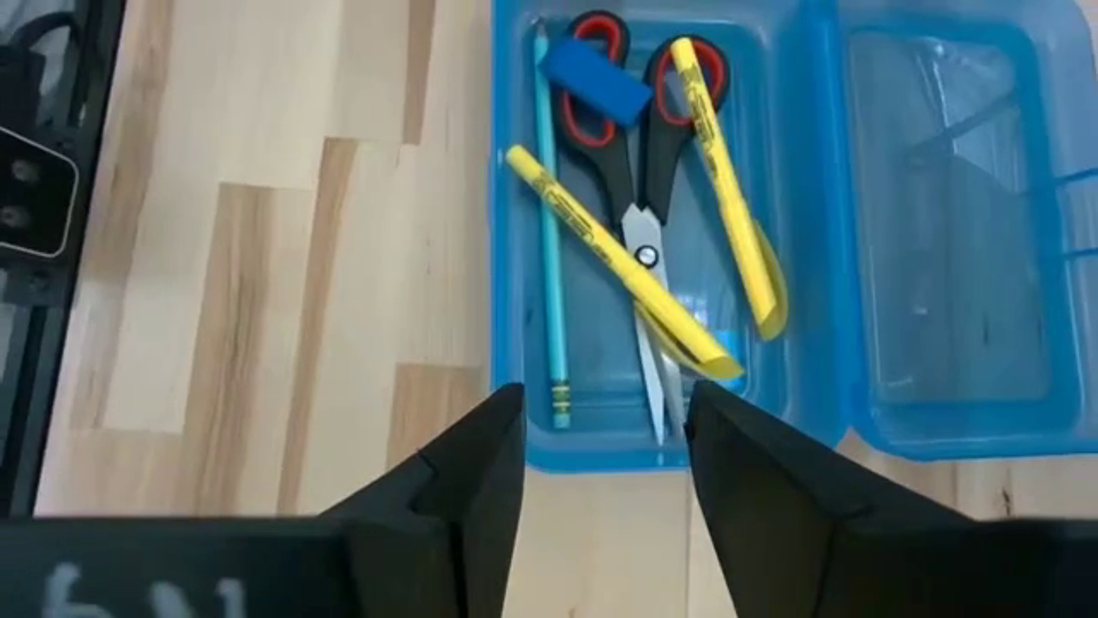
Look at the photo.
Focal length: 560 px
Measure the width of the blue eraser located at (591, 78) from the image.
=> around 22 mm
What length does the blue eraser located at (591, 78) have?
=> around 50 mm
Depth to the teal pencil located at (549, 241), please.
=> around 245 mm
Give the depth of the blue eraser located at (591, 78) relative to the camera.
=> around 244 mm
